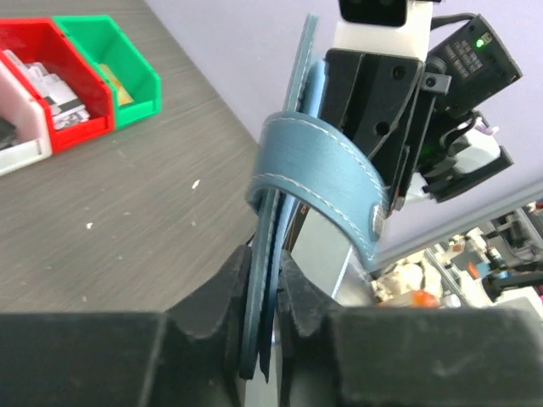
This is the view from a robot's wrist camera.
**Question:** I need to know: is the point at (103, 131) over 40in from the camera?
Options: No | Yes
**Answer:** No

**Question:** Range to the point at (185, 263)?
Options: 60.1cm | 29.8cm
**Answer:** 60.1cm

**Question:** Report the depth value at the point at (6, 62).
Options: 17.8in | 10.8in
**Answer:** 17.8in

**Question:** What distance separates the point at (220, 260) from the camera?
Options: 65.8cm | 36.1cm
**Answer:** 65.8cm

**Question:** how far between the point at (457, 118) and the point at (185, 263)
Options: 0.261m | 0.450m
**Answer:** 0.450m

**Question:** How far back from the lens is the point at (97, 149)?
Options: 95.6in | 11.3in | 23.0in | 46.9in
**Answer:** 23.0in

